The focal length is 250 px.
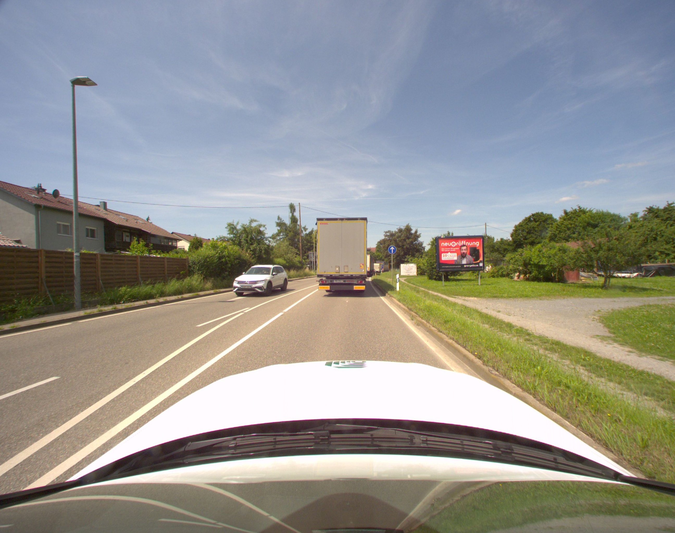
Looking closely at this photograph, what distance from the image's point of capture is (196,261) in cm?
1591

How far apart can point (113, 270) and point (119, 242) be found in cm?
2639

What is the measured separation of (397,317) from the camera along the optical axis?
7.64 meters

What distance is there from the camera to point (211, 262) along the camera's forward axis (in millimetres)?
16671

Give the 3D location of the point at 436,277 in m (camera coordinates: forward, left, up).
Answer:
(26.40, -9.82, -1.25)

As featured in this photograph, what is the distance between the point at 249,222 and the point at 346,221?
55.7 feet

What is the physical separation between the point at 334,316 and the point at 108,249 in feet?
118

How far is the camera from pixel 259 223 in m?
25.6

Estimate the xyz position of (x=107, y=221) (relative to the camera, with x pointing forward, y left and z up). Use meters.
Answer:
(29.75, 27.64, 5.02)

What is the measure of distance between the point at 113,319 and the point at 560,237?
207ft

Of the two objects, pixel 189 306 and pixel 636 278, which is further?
pixel 636 278

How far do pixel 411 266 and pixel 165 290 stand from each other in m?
32.7

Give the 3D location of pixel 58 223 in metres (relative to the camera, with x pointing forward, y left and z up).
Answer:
(25.19, 28.25, 4.13)

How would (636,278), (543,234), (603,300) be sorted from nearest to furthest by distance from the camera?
1. (603,300)
2. (636,278)
3. (543,234)

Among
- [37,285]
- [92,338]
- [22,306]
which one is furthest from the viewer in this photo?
[37,285]

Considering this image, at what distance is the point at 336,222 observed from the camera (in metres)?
12.8

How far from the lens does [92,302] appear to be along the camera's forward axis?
31.3ft

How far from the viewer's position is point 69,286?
9066 mm

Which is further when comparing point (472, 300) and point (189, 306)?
point (472, 300)

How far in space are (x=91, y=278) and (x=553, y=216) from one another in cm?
7189

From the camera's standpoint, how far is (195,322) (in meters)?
7.04

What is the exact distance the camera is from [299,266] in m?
40.7

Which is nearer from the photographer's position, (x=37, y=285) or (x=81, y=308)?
(x=37, y=285)
